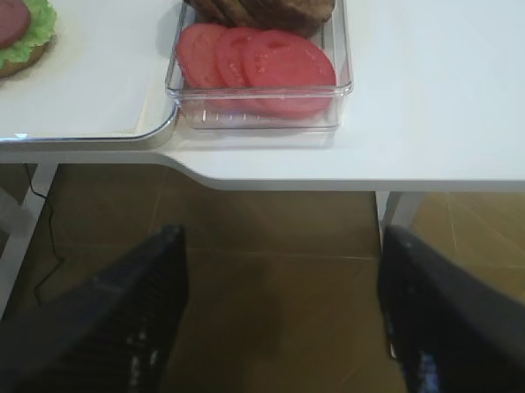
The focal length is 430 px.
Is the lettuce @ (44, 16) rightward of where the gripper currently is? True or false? false
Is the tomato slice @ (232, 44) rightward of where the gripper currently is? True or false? false
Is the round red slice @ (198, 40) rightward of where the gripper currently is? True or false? false
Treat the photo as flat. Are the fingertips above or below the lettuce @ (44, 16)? below
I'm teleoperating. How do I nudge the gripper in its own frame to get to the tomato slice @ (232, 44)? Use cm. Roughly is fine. 4 centimeters left / 3 centimeters up / 24 centimeters forward
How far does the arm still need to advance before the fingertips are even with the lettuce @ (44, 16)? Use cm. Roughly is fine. approximately 31 centimeters
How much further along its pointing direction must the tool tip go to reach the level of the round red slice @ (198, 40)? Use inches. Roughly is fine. approximately 9 inches
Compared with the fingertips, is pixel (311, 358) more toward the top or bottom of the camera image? bottom
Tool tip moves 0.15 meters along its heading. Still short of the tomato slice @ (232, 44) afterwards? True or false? true
